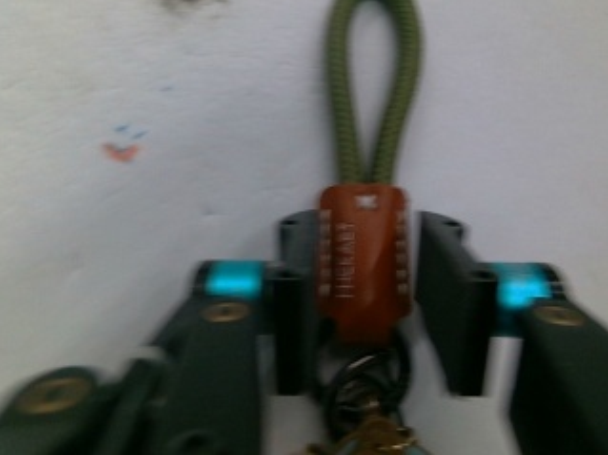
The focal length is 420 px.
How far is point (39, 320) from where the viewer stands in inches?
4.34

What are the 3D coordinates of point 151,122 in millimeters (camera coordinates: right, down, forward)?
(-43, -30, 119)

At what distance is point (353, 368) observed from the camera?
0.090m

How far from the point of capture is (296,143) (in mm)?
120

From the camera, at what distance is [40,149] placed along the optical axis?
0.117m

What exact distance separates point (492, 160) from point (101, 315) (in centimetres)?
11.8

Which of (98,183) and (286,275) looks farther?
(98,183)

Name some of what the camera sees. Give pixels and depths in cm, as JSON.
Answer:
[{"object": "white mat", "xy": [65, 113], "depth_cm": 11.8}]

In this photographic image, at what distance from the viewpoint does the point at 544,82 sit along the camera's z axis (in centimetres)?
12.6

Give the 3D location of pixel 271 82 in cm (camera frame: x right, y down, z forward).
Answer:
(-0.9, -4.3, 12.2)

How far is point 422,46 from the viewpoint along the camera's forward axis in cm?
12.1

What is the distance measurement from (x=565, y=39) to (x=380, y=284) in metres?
0.107

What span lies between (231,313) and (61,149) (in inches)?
3.15

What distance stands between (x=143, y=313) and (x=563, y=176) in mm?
128

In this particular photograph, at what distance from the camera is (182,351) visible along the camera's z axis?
0.205ft

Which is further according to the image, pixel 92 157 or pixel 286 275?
pixel 92 157

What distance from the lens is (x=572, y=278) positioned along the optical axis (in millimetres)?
117
